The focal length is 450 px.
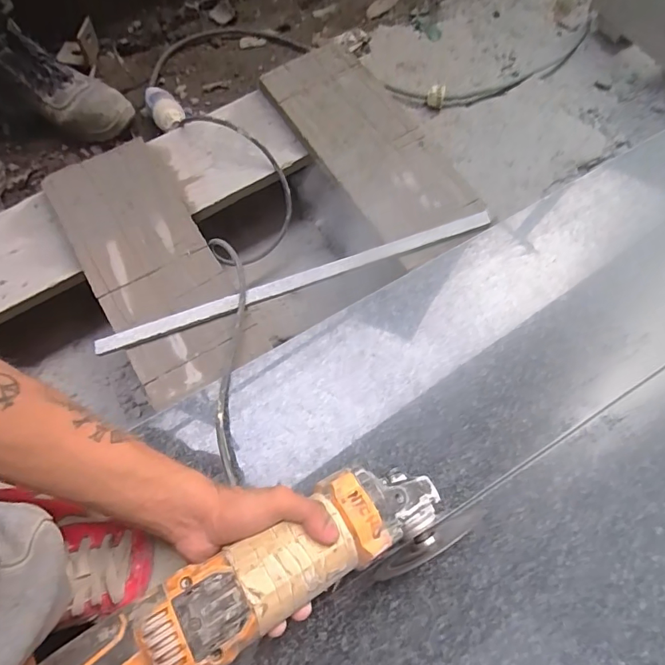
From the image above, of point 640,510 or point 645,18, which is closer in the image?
point 640,510

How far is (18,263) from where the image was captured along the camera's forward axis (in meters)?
0.576

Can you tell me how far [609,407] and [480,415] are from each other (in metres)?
0.137

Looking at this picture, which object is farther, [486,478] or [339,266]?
[339,266]

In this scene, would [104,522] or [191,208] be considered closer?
[104,522]

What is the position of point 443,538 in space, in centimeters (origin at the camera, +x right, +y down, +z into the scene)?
(10.5, 19.6, 43.2)

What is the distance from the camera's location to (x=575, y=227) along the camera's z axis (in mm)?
557

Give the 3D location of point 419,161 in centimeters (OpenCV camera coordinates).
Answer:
(11.7, -22.9, 60.6)

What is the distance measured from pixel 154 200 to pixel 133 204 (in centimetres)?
2.7

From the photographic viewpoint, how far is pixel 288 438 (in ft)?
1.526

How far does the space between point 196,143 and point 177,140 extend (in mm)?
30

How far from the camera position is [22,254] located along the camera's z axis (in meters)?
0.580

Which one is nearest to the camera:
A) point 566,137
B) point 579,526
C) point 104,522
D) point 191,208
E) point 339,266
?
point 104,522

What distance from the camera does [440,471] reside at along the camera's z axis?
45.7 centimetres

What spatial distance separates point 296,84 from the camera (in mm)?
648

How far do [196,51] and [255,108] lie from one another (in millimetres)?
370

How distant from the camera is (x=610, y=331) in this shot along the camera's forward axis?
1.670ft

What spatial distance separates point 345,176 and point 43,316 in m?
0.478

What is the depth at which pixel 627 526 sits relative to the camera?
0.438m

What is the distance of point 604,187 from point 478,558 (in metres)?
0.478

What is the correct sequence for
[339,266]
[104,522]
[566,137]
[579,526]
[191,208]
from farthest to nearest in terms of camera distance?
[566,137] → [191,208] → [339,266] → [579,526] → [104,522]

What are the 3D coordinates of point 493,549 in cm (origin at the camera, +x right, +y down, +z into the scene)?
(15.3, 20.6, 43.1)

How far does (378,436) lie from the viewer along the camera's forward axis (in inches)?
18.39
